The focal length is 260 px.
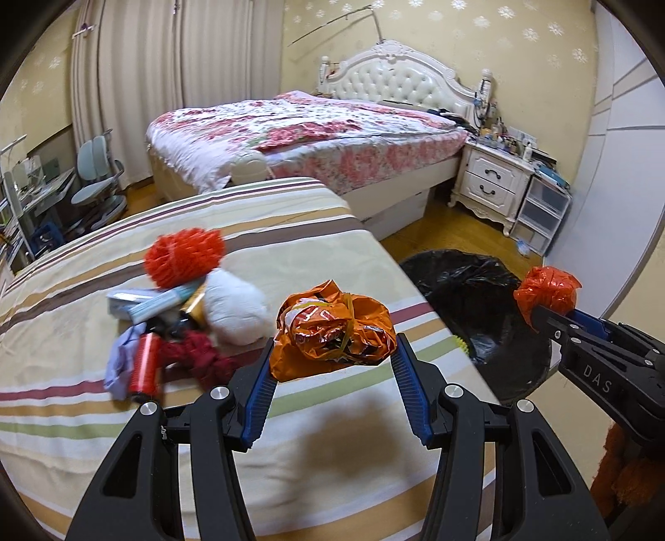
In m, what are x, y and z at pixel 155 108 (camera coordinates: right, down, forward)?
(-1.790, -1.692, 1.605)

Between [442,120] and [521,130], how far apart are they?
815 millimetres

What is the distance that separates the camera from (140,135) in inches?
65.55

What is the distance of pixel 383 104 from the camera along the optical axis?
1.66m

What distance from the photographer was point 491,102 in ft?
4.50

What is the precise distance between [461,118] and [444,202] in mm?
702

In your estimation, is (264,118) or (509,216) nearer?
(264,118)

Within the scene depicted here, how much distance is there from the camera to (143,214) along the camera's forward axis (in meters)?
0.32

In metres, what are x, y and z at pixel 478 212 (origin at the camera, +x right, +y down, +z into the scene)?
(1.050, -0.500, 1.628)

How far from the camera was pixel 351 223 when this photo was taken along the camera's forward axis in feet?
1.01

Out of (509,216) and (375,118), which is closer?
(375,118)

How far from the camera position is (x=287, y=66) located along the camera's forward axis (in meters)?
2.35

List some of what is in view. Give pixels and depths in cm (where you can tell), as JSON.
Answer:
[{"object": "white nightstand", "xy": [491, 183], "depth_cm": 144.0}, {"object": "floral-covered bed", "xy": [308, 129], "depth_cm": 71.5}, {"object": "tufted white headboard", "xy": [395, 79], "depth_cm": 176.1}, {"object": "desk chair", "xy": [98, 175]}]

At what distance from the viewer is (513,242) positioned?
1493 mm

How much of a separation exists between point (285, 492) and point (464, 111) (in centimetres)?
233.7

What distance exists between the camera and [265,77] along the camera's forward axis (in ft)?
7.44

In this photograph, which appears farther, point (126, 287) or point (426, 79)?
point (426, 79)

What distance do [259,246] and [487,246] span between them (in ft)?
5.20
